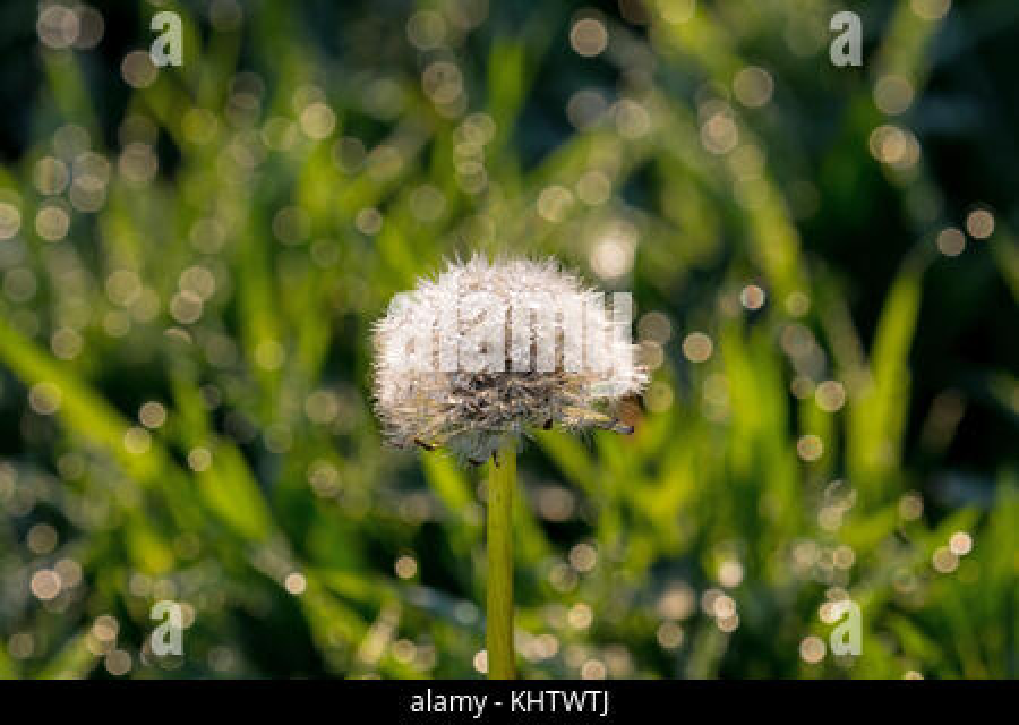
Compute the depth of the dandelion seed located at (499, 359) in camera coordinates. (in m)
0.308m
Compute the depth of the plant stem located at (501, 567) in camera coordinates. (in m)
0.317m
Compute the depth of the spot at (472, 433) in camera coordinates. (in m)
0.309m
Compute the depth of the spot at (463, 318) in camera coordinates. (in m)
0.311m
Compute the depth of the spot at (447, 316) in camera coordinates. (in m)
0.310m
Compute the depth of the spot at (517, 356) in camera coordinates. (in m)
0.308m
